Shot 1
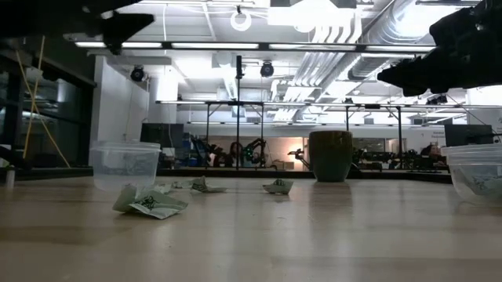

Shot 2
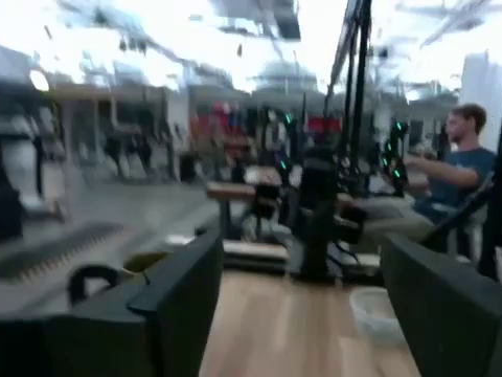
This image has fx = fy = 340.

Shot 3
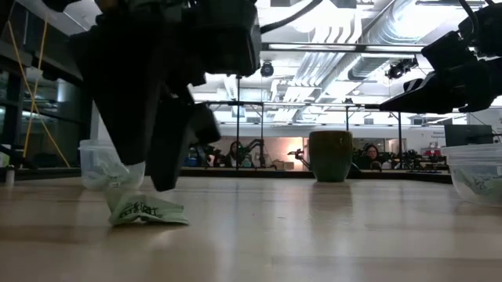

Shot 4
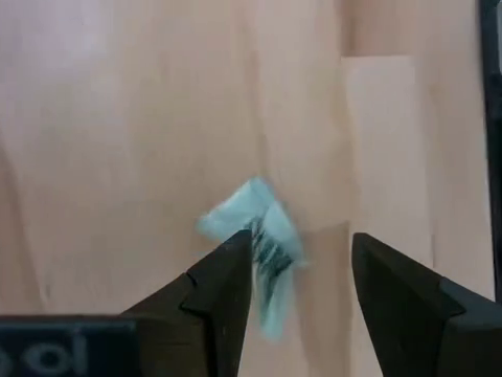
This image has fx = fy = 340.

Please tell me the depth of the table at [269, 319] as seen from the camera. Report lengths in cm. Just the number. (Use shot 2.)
58
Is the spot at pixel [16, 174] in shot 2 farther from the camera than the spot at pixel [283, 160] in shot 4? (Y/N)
Y
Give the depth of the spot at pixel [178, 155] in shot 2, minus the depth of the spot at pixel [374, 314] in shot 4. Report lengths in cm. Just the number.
503
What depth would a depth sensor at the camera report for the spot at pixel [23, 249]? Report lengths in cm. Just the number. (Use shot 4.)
11
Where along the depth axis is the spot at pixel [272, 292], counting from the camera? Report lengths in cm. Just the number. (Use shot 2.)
68
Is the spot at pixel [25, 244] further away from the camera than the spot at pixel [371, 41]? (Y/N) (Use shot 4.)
N
